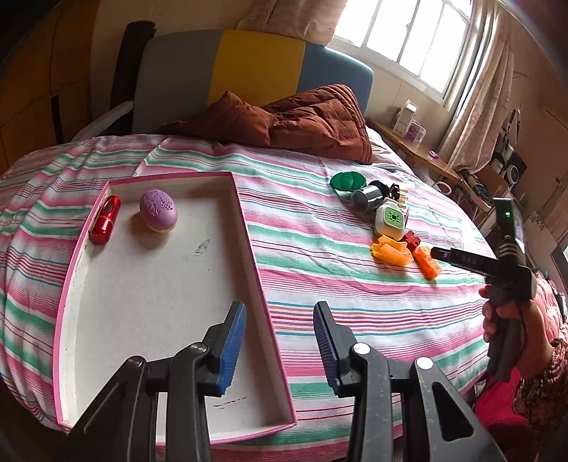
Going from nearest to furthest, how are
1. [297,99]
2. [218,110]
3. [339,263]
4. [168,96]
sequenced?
[339,263] → [218,110] → [297,99] → [168,96]

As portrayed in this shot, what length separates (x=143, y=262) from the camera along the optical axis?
19.5 cm

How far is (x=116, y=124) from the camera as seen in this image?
606 millimetres

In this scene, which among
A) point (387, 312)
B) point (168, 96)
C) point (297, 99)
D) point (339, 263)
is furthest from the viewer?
point (168, 96)

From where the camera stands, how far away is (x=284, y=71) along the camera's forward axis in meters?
0.716

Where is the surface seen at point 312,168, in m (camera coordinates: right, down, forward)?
(0.068, -0.164, 0.425)

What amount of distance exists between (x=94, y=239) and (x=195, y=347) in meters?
0.207

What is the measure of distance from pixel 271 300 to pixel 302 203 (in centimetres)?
17.2

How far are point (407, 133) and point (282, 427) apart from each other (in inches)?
58.30

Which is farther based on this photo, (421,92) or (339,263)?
(421,92)

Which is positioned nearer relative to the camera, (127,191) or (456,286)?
(127,191)

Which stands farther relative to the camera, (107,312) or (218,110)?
(218,110)

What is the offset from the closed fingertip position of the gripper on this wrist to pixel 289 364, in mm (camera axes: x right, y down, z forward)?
(9, 63, 36)

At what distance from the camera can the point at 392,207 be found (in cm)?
32.3

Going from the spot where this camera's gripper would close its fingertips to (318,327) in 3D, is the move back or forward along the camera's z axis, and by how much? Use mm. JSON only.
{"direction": "back", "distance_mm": 25}

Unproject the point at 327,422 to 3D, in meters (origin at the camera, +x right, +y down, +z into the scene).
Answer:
(0.040, 0.145, 0.136)

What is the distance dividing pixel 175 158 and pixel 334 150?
1.165ft

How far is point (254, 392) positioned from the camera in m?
0.143

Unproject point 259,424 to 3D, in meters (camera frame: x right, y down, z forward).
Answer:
(-0.015, 0.133, 0.126)

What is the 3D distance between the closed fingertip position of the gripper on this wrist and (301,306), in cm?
8.4

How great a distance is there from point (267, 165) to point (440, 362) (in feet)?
1.386

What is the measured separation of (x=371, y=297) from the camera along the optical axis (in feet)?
0.789

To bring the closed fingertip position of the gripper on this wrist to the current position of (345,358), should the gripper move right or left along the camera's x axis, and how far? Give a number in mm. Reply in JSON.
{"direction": "right", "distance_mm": 25}

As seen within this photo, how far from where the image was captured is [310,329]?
19.4 cm

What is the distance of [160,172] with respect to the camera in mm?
302

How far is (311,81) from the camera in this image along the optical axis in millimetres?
754

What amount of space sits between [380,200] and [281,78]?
0.773 m
